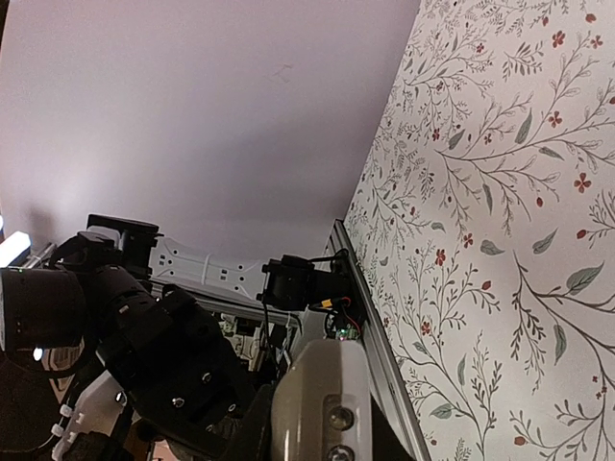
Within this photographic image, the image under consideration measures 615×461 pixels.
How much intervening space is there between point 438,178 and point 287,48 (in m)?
0.411

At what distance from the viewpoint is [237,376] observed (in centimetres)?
16.1

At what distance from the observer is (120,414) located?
0.496 feet

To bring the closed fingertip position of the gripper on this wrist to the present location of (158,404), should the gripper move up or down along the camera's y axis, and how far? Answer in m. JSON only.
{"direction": "down", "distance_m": 0.036}

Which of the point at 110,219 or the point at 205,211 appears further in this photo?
the point at 205,211

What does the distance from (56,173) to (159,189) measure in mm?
292

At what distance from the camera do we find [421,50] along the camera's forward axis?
0.471m

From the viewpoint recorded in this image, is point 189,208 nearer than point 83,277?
No

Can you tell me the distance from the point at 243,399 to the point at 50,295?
0.452 feet

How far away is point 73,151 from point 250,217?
0.461 metres

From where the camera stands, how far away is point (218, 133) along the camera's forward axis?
0.644 metres

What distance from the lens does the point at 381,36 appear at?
22.55 inches

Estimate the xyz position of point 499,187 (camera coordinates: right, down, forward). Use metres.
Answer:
(0.170, -0.037, 0.260)

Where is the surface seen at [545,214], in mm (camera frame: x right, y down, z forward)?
(177, -11, 202)

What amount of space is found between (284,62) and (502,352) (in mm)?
602

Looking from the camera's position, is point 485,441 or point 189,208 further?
point 189,208

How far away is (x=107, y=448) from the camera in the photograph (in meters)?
0.131

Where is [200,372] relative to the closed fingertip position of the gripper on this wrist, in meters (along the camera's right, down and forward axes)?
(-0.059, 0.023, 0.064)

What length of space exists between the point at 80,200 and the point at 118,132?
0.210 m

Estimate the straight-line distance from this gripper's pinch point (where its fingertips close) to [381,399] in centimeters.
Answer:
32.5

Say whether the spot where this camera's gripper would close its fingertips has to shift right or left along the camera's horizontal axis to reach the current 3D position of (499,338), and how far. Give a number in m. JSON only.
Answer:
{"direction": "right", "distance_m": 0.149}

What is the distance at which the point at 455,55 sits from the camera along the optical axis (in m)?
0.366

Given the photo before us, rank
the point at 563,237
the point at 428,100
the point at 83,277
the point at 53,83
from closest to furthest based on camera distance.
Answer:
the point at 563,237, the point at 83,277, the point at 428,100, the point at 53,83

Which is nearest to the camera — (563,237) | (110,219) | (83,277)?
(563,237)

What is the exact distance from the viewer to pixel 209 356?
16.4 cm

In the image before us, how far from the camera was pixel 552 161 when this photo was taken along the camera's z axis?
0.201 metres

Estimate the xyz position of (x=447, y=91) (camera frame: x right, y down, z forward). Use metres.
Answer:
(0.179, -0.178, 0.375)
